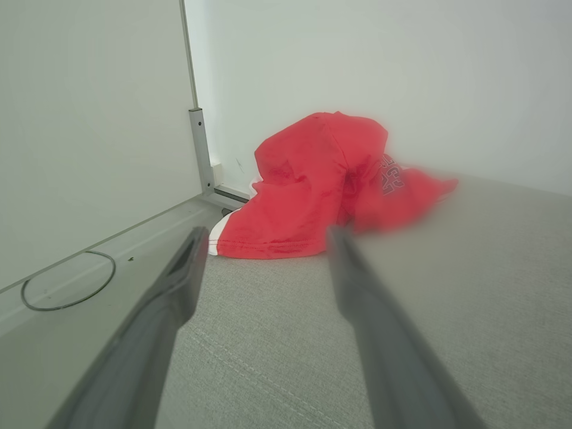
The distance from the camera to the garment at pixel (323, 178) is 34.7 centimeters.
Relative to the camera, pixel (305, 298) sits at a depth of 27.9 centimeters.
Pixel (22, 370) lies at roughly 51.4 centimeters from the camera.
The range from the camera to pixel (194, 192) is 102.8 centimeters.
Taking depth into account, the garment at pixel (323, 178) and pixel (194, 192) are 77.8 centimeters apart.
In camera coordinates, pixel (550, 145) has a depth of 58.3 centimeters.
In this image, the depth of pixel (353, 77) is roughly 73.1 centimeters.
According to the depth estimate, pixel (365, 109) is 74.3 centimeters from the camera.
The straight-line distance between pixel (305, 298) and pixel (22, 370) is 64.9 centimeters.
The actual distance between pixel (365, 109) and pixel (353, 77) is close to 8.2 centimeters.
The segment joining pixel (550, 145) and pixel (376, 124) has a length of 41.9 centimeters.
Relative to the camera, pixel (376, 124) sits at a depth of 42.0 centimeters.
